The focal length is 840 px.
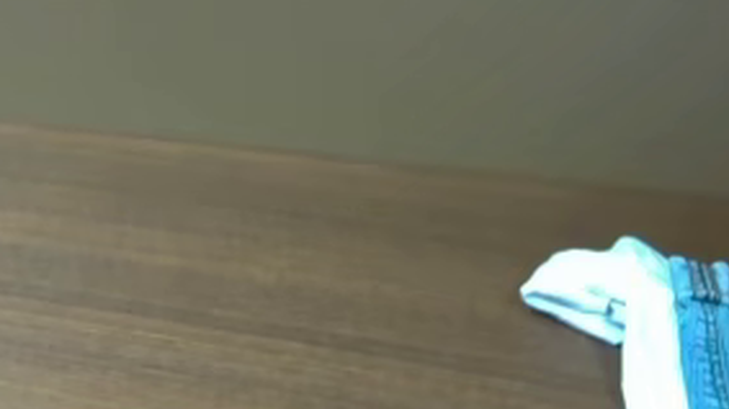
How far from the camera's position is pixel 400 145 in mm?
628

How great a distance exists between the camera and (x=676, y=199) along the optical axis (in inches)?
25.03

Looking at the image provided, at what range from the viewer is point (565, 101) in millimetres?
609

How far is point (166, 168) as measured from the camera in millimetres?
589

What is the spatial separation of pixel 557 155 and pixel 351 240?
0.608 ft

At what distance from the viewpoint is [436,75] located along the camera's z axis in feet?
1.969

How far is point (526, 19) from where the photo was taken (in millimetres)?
580

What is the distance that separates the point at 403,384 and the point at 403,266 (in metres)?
0.109

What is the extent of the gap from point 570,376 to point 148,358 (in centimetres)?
20.6

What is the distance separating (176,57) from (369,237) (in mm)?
199

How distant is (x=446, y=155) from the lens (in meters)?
0.631

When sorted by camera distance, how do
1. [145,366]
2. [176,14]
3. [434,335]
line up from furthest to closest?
1. [176,14]
2. [434,335]
3. [145,366]

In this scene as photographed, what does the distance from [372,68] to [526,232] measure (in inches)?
6.04

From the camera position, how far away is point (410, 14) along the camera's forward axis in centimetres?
58.0

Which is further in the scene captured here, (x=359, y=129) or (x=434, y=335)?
(x=359, y=129)

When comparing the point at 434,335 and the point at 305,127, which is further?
the point at 305,127

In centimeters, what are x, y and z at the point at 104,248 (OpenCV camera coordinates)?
(-15.5, 2.7, 48.3)

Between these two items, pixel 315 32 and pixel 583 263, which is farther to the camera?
pixel 315 32

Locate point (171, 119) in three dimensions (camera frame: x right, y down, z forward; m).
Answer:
(-0.147, -0.065, 0.621)

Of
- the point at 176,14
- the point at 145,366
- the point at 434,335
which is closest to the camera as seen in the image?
the point at 145,366

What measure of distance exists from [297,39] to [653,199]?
27.3cm

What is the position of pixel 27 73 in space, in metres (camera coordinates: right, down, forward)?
(-0.258, -0.101, 0.605)

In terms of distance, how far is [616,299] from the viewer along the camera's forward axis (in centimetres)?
46.8
